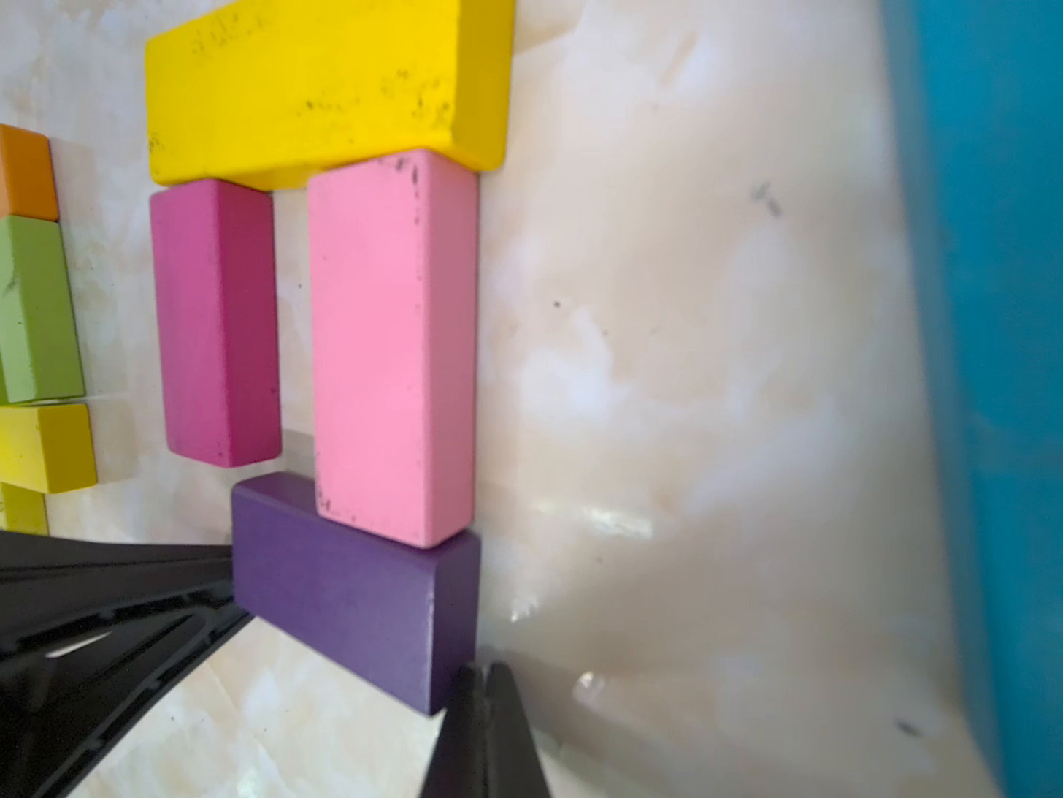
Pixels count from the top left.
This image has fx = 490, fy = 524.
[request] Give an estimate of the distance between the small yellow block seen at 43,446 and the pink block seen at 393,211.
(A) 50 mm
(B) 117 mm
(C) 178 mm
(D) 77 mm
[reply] (C) 178 mm
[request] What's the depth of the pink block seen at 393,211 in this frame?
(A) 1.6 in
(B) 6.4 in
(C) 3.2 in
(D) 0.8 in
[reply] (C) 3.2 in
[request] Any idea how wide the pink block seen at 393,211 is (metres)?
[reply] 0.030 m
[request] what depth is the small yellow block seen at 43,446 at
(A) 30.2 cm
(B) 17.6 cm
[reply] (B) 17.6 cm
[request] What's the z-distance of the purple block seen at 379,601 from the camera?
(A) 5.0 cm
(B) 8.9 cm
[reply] (B) 8.9 cm
